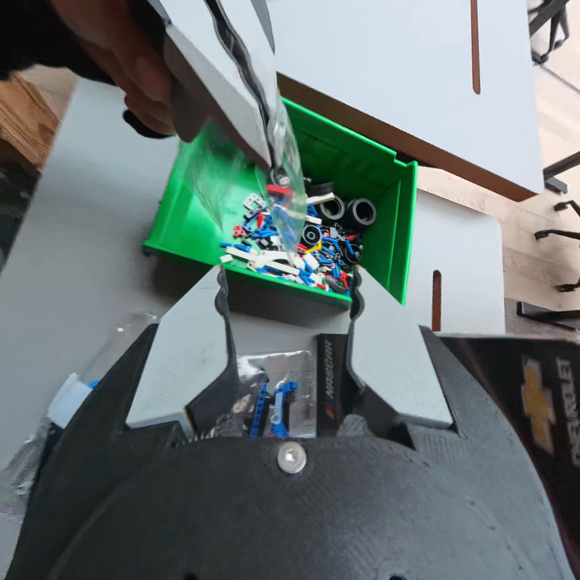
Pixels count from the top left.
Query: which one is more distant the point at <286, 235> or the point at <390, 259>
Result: point at <390, 259>
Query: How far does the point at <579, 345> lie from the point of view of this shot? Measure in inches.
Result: 4.4
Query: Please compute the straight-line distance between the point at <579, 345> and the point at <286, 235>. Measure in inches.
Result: 6.2
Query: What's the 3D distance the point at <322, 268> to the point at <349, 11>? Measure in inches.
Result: 15.3
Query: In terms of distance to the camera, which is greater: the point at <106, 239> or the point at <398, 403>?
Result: point at <106, 239>
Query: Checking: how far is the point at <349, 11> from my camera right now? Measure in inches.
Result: 14.5
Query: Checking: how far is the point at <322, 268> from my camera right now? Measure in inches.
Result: 14.4
